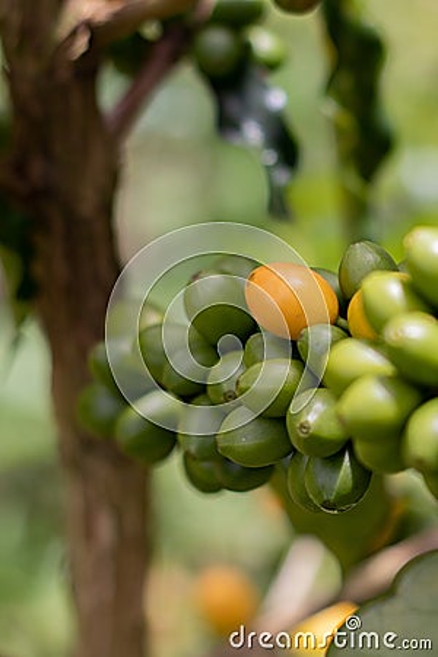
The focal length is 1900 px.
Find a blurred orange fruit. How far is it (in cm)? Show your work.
Location: (225, 597)
Edge pixels: (209, 567), (240, 624)
Size in the image = √((240 - 209)² + (624 - 567)²) = 65 px
Physical size ≈ 1.4 cm
Distance = focal length · physical size / size in the image = 1900 · 1.4 / 65 = 40.9 cm
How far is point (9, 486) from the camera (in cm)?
46.3
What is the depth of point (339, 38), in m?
0.279
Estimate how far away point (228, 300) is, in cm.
20.8
